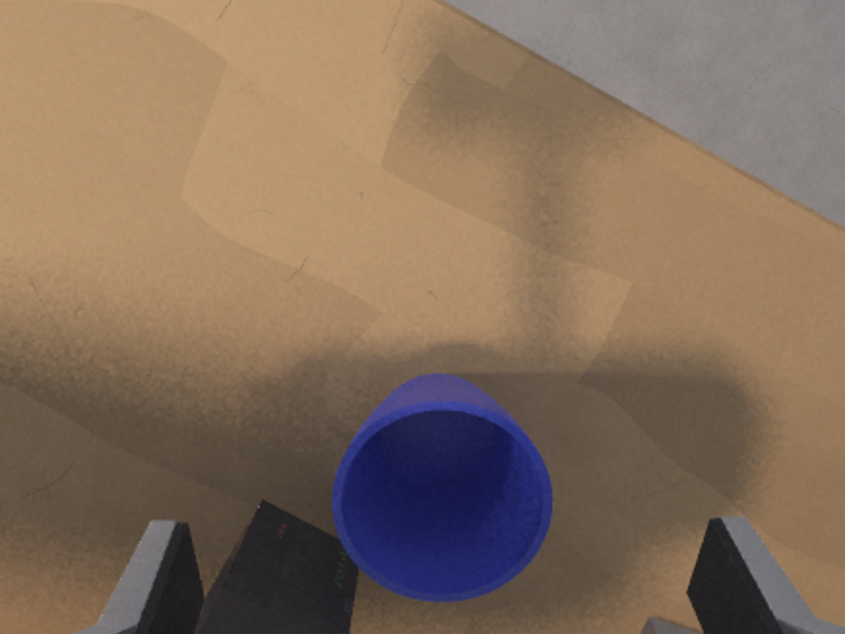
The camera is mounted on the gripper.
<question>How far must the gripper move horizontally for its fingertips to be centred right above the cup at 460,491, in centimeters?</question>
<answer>1.3 cm.</answer>
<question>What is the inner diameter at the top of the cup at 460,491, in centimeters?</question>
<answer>5.8 cm.</answer>
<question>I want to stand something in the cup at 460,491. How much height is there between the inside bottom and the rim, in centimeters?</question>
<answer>4.8 cm.</answer>
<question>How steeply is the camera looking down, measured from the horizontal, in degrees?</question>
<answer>76°.</answer>
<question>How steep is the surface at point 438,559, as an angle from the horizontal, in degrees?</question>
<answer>81°.</answer>
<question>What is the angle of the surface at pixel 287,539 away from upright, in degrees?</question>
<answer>0°.</answer>
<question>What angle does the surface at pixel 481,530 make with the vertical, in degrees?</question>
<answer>10°.</answer>
